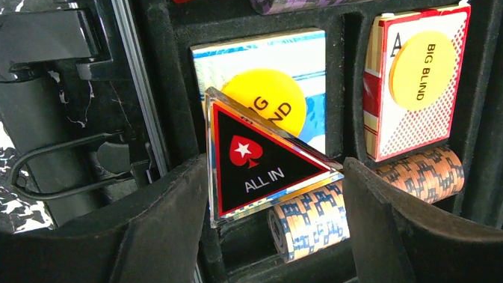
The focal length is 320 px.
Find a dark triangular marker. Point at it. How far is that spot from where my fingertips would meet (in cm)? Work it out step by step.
Where the fingertips would meet: pixel (274, 164), depth ≈ 14.9 cm
Dark triangular marker: pixel (266, 167), depth ≈ 14.5 cm
Forward = object depth − fingertip depth = 14.5 − 14.9 = -0.4 cm
Right of the fingertips ≈ -0.4 cm
Down from the fingertips ≈ 0.1 cm
Distance = √(forward² + right² + down²) = √((-0.4)² + (-0.4)² + 0.1²) = 0.6 cm
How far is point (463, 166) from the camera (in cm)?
23.5
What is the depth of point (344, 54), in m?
0.196
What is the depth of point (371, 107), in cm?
19.8
